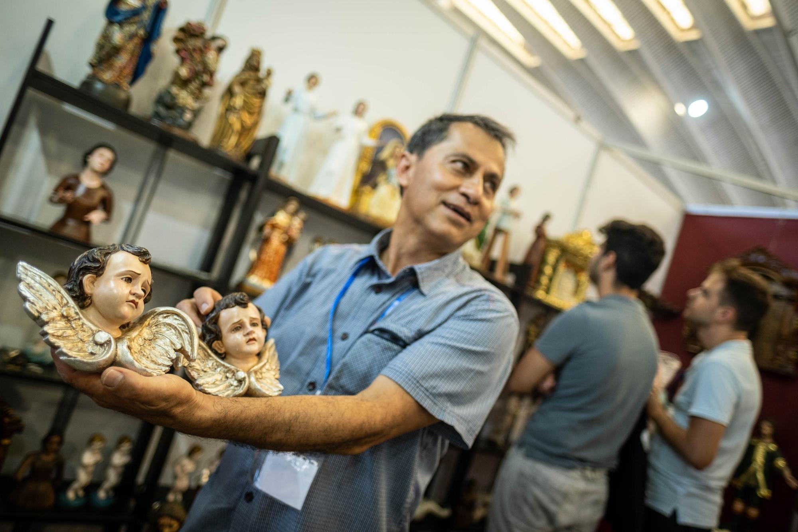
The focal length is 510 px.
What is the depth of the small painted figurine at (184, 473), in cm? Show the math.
Endpoints: (194, 444), (172, 502)
Physical size ≈ 24.7 cm
Size in pixels = √((194 − 172)² + (502 − 444)²) = 62 px
Distance = focal length × physical size / size in pixels = 510 × 24.7 / 62 = 203.2 cm
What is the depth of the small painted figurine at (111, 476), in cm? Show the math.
Endpoints: (131, 438), (96, 508)
Physical size ≈ 30.6 cm
Size in pixels = √((131 − 96)² + (508 − 438)²) = 78 px
Distance = focal length × physical size / size in pixels = 510 × 30.6 / 78 = 200.1 cm
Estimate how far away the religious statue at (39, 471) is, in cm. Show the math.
Endpoints: (51, 433), (30, 509)
Physical size ≈ 28.2 cm
Size in pixels = √((51 − 30)² + (509 − 433)²) = 79 px
Distance = focal length × physical size / size in pixels = 510 × 28.2 / 79 = 182.1 cm
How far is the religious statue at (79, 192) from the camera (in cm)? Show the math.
Endpoints: (96, 144), (88, 242)
Physical size ≈ 35.5 cm
Size in pixels = √((96 − 88)² + (242 − 144)²) = 98 px
Distance = focal length × physical size / size in pixels = 510 × 35.5 / 98 = 184.7 cm
